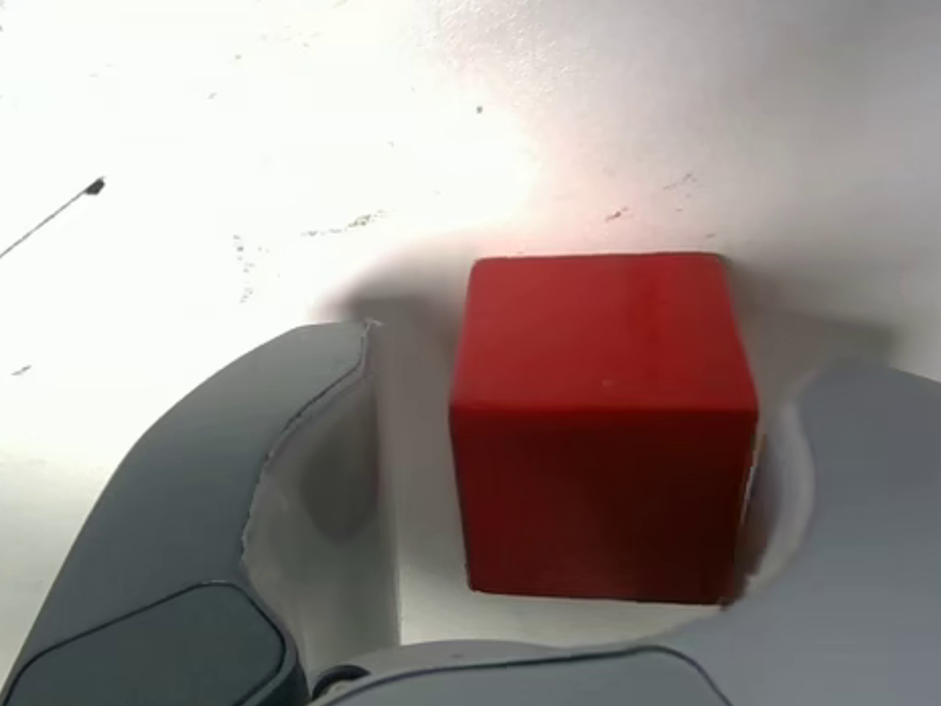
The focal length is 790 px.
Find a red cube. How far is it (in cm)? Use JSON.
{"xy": [605, 392], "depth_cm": 10.2}
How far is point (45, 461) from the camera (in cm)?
19.0
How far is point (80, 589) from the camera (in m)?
0.08
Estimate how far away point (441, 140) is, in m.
0.12
